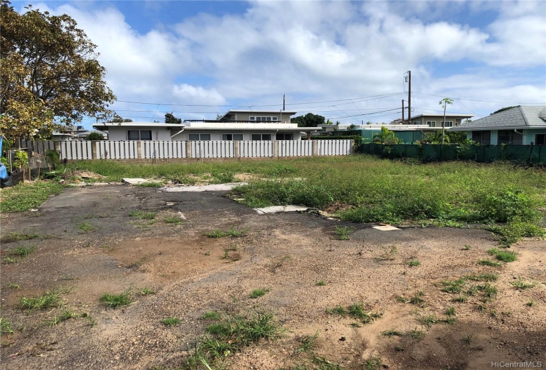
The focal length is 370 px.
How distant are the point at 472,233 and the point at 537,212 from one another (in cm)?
190

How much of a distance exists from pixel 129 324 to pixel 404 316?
2.36 metres

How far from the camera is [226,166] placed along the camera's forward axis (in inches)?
749

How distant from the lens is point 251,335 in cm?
284

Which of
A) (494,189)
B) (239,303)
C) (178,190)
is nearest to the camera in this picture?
(239,303)

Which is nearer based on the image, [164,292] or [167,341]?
[167,341]

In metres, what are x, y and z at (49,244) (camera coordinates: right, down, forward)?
(-3.26, 0.87, 5.36)

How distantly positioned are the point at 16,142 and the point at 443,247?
628 inches

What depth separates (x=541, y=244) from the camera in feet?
17.5

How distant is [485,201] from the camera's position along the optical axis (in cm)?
740

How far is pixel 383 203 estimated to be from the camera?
793 centimetres

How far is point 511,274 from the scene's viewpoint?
4117mm

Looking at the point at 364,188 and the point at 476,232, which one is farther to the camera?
the point at 364,188

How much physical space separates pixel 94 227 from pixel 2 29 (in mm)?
12187

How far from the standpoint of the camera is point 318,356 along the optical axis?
8.63ft

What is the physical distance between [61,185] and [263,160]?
39.1 feet

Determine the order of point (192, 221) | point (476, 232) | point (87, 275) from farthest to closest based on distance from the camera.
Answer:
point (192, 221) → point (476, 232) → point (87, 275)

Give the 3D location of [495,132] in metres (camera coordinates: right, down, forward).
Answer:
(14.19, -3.36, 23.44)

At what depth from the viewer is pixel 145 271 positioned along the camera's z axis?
4.32 m

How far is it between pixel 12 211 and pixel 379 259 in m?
7.70

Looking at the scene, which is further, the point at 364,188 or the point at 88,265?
the point at 364,188

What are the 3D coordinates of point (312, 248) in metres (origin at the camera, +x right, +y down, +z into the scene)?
(0.58, 0.93, 5.33)

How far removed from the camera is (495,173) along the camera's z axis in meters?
12.8
